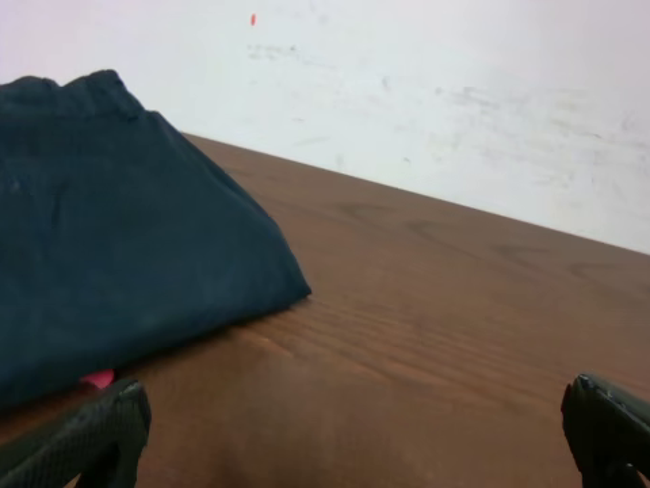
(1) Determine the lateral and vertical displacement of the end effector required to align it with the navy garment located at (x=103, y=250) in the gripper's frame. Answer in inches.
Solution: Left by 5.7 inches, then down by 1.6 inches
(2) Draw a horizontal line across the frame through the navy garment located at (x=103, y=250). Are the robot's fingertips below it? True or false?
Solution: True
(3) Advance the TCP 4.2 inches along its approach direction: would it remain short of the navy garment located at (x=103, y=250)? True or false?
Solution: True
